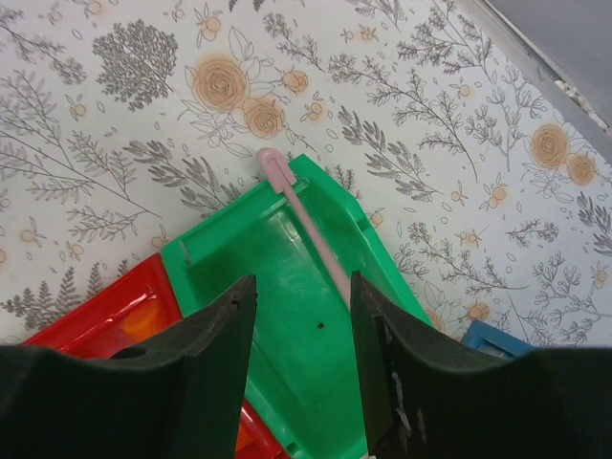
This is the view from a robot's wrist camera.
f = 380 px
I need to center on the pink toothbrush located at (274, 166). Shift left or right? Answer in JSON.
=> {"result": "left"}
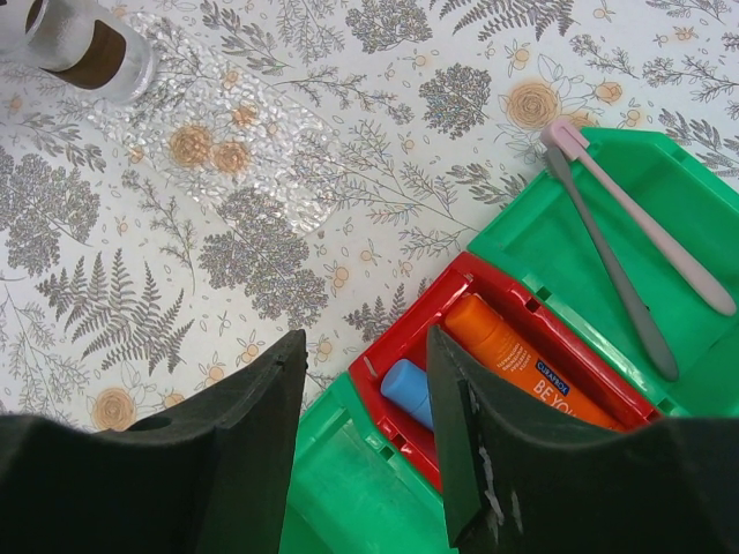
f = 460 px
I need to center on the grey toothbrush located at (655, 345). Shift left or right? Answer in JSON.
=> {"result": "right"}
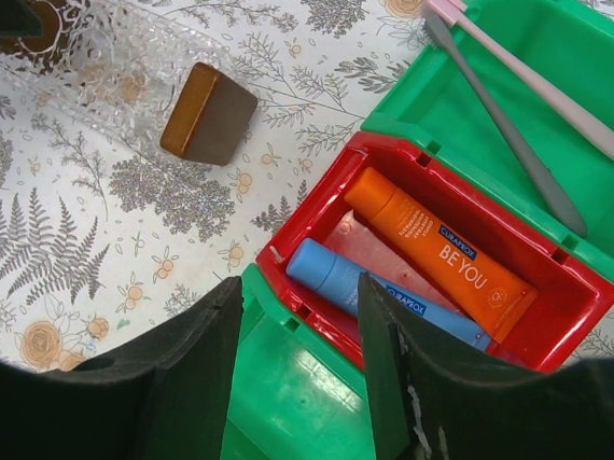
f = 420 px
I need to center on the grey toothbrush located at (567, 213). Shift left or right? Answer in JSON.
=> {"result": "right"}
